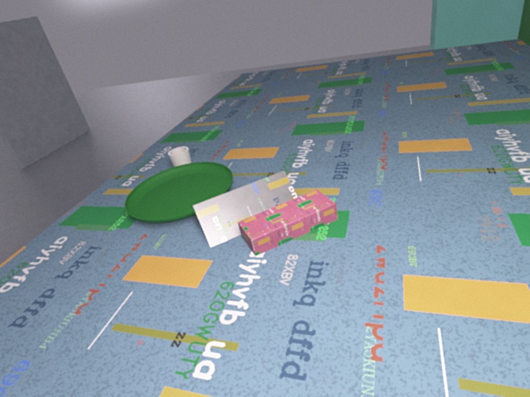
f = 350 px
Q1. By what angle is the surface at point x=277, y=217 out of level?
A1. 0 degrees.

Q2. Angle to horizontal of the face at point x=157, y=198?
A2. 0 degrees.

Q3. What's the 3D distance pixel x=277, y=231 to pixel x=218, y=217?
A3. 0.11 metres.

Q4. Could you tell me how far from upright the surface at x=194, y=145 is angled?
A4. 90 degrees.

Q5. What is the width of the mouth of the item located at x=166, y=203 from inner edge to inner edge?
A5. 0.20 metres.

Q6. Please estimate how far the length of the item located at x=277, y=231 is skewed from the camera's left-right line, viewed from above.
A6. 25 degrees.

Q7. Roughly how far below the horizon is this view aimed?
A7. 31 degrees.

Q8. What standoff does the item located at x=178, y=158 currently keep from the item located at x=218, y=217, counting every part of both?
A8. 0.24 metres.

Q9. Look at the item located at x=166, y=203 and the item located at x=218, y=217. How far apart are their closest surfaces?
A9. 0.03 metres.

